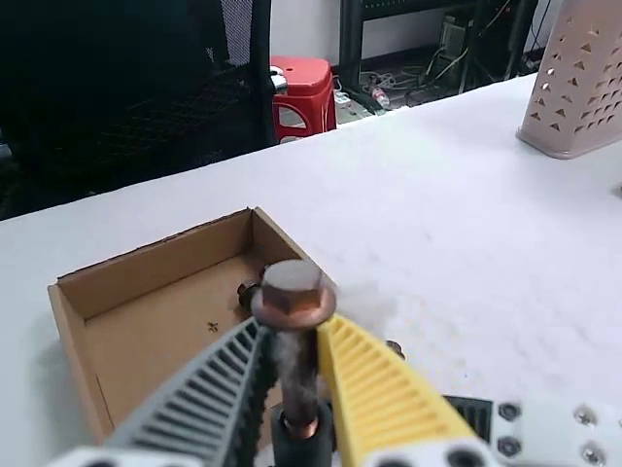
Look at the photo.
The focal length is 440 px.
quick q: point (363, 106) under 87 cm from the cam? no
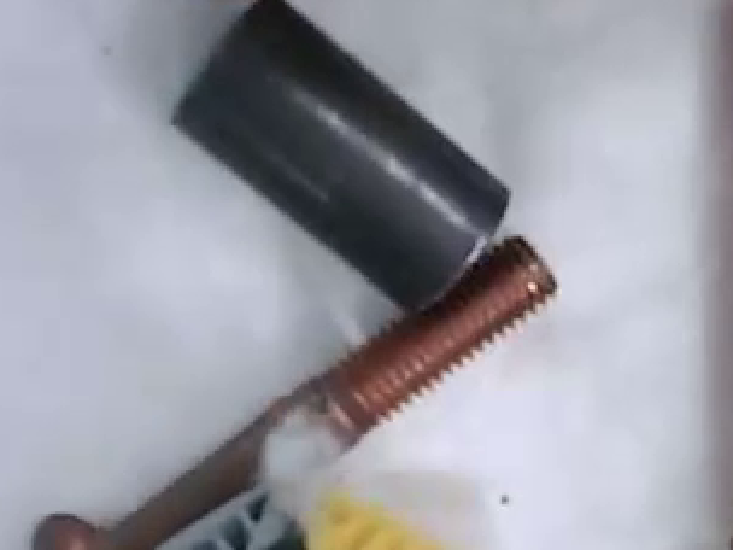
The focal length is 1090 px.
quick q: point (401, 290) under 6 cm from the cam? no
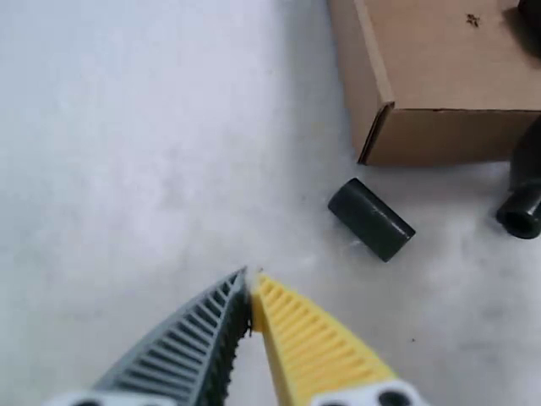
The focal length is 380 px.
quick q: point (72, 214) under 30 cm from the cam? yes
